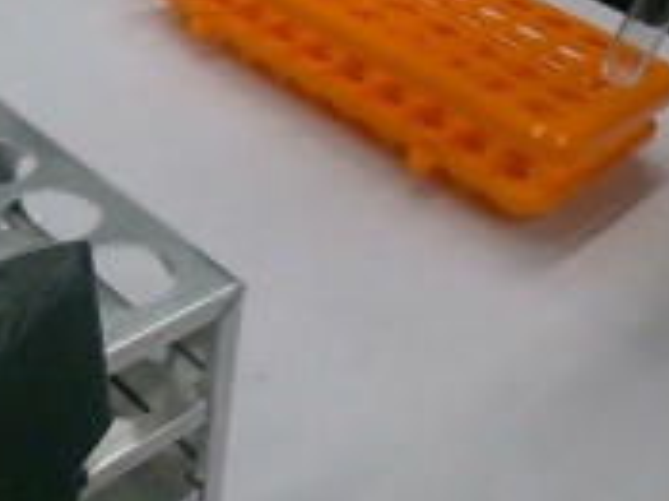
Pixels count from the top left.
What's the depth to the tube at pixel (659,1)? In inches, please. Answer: 9.2
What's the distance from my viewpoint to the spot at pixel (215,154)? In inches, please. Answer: 13.4
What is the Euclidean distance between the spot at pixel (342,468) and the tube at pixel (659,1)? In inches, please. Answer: 6.3
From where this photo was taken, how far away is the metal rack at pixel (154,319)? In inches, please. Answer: 6.2
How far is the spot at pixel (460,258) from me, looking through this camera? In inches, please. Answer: 12.3
